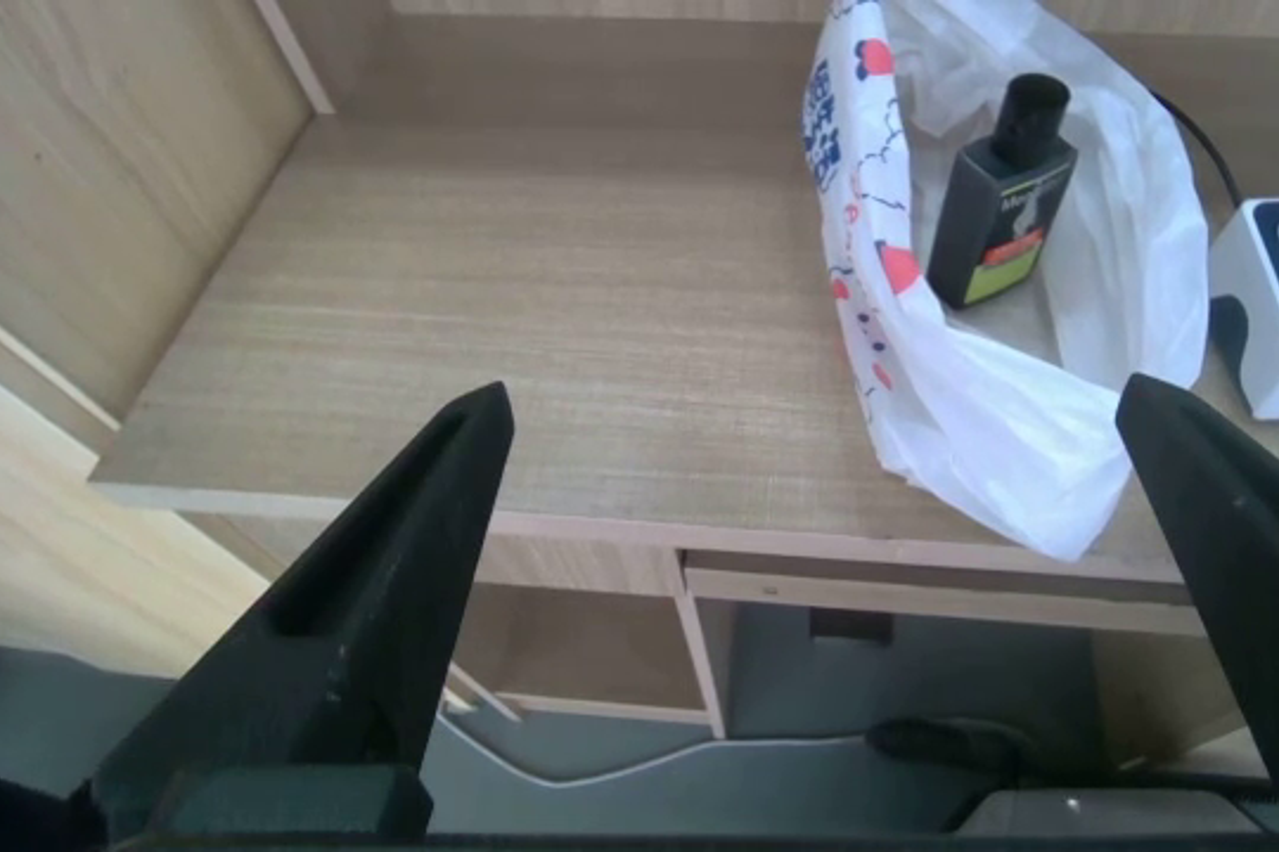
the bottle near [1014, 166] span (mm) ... 123
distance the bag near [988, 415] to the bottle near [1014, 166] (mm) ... 141
